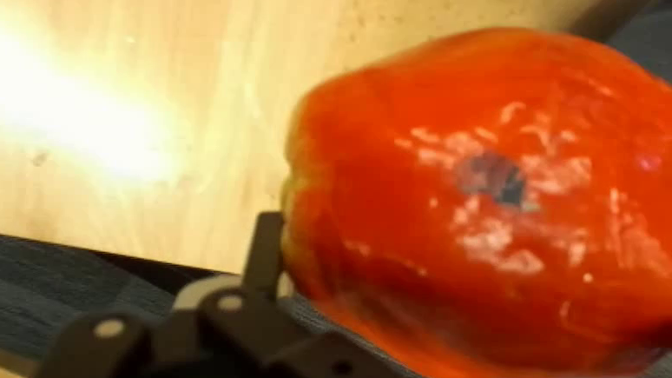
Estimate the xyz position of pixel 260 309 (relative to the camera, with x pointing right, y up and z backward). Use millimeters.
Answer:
(-13, -21, -109)

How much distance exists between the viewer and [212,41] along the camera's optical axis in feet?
0.86

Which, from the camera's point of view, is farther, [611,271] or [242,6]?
[242,6]

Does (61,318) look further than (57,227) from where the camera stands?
Yes

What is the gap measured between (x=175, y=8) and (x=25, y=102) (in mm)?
73

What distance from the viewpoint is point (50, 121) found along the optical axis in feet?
0.89

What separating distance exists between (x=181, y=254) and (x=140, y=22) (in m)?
0.11

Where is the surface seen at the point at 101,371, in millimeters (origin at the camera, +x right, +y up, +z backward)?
(-34, -27, -94)

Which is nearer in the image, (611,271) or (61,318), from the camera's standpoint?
(611,271)

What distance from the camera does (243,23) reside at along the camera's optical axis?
0.849 ft

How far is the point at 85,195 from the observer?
28.8cm

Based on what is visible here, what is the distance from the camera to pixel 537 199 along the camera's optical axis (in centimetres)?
11.1

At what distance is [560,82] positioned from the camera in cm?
11.5

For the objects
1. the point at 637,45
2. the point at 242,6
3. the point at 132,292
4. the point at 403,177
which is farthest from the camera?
the point at 132,292

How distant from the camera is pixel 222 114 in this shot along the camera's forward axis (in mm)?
277

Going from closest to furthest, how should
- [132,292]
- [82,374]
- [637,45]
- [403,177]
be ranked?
[82,374], [403,177], [637,45], [132,292]

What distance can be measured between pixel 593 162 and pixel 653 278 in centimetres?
2.4

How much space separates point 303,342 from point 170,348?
0.03m

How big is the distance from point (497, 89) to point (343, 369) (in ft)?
0.19

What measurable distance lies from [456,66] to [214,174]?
186mm

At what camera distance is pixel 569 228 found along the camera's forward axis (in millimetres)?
111

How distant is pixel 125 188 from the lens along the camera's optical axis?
0.29m

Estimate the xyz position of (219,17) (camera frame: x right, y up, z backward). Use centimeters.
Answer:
(-4.6, 6.7, -25.7)
